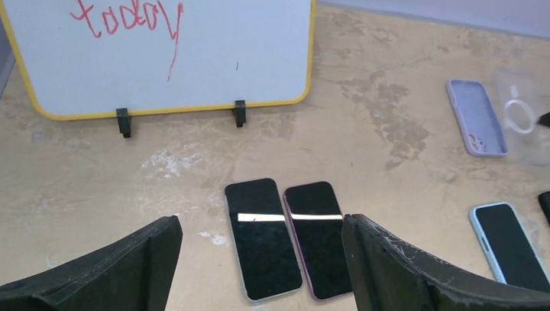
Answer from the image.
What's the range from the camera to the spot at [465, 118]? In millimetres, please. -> about 553 mm
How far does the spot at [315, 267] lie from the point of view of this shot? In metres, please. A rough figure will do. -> about 0.39 m
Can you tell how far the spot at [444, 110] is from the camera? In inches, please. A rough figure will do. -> about 22 in
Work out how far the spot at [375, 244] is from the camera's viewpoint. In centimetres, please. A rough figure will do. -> about 11 cm
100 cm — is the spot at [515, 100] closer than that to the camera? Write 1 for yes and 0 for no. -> 1
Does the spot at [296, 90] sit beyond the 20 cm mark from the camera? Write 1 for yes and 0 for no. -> 1
